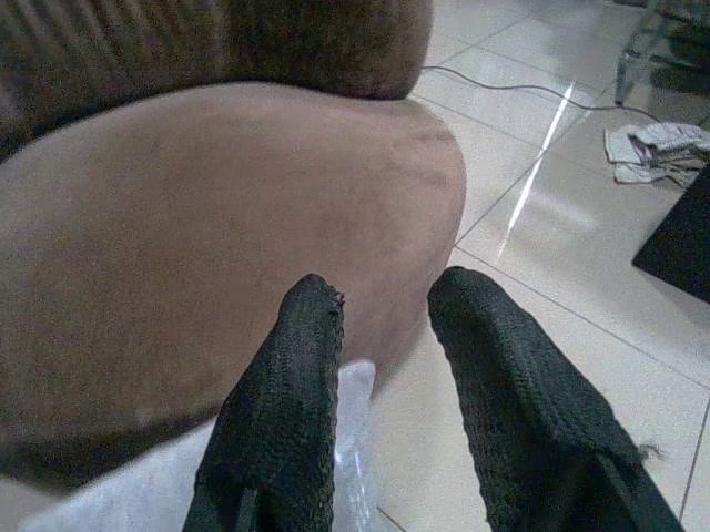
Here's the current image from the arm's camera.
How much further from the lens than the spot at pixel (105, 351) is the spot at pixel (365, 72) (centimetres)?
32.6 centimeters.

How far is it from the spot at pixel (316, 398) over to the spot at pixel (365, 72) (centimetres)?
73.6 centimeters.

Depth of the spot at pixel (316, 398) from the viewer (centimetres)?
6.5 centimeters.

